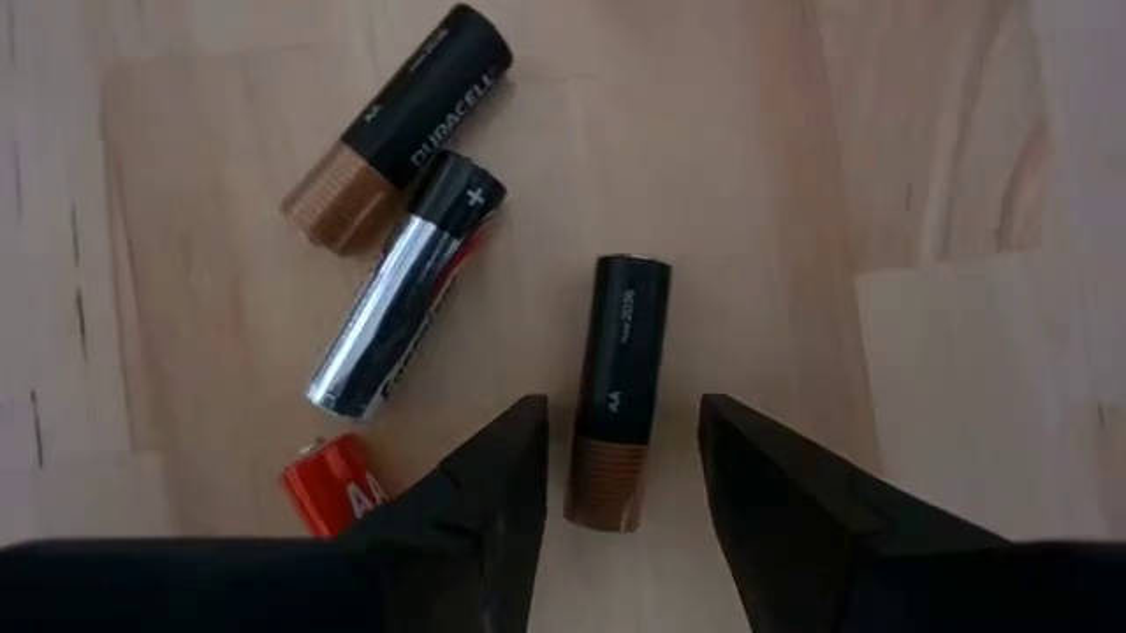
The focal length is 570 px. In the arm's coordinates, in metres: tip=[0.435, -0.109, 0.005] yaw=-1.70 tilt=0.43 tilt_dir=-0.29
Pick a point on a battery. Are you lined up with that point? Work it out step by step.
Battery: pixel (630, 278)
Spot straight below the gripper: (619, 420)
Error right in the image ≈ 0.000 m
Error up in the image ≈ 0.025 m
Image right, in the arm's axes = (cos(yaw), sin(yaw)) = (cos(-1.70), sin(-1.70)) = (-0.129, -0.992)
Image up, in the arm's axes = (-sin(yaw), cos(yaw)) = (0.992, -0.129)
Move = error right · image right + error up · image up = 0.000 · (-0.129, -0.992) + 0.025 · (0.992, -0.129) = (0.025, -0.003) m
Goal = tip + move = (0.435, -0.109) + (0.025, -0.003) = (0.460, -0.112) m
Distance to move = √(0.025² + (-0.003)²) = 0.025 m
Lined up (within 0.02 m)? 0.025 ≥ 0.02, so no
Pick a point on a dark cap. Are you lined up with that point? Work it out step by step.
Dark cap: pixel (460, 194)
Spot straight below the gripper: (619, 420)
Error right in the image ≈ -0.029 m
Error up in the image ≈ 0.040 m
Image right, in the arm's axes = (cos(yaw), sin(yaw)) = (cos(-1.70), sin(-1.70)) = (-0.129, -0.992)
Image up, in the arm's axes = (-sin(yaw), cos(yaw)) = (0.992, -0.129)
Move = error right · image right + error up · image up = -0.029 · (-0.129, -0.992) + 0.040 · (0.992, -0.129) = (0.043, 0.024) m
Goal = tip + move = (0.435, -0.109) + (0.043, 0.024) = (0.478, -0.085) m
Distance to move = √(0.043² + 0.024²) = 0.049 m
Lined up (within 0.02 m)? 0.049 ≥ 0.02, so no
